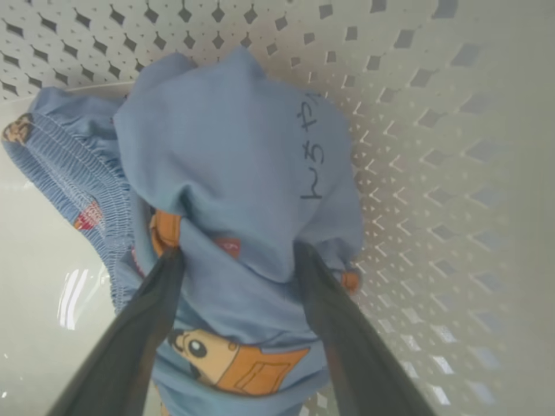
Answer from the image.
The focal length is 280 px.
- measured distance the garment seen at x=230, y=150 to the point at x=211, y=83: 0.022 meters
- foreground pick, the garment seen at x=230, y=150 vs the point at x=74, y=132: The garment seen at x=230, y=150
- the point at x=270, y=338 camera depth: 0.095 meters
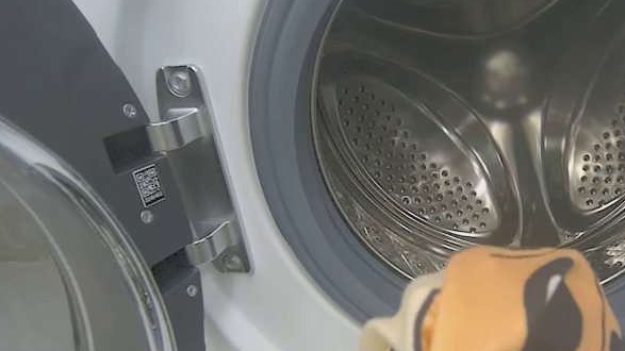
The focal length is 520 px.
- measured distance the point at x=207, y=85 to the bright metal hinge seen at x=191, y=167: 0.051 meters
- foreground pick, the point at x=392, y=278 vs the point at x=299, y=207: The point at x=299, y=207
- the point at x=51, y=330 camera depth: 0.286 meters
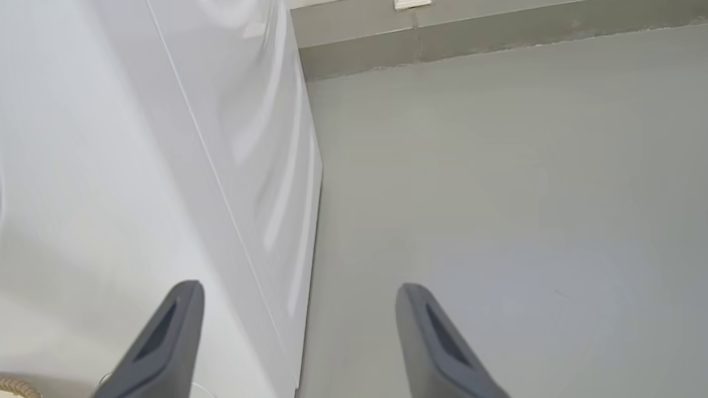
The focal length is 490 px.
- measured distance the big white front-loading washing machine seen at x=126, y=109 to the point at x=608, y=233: 0.542 meters
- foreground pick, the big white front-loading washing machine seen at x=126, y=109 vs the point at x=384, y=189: The big white front-loading washing machine seen at x=126, y=109
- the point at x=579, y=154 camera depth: 0.699 meters
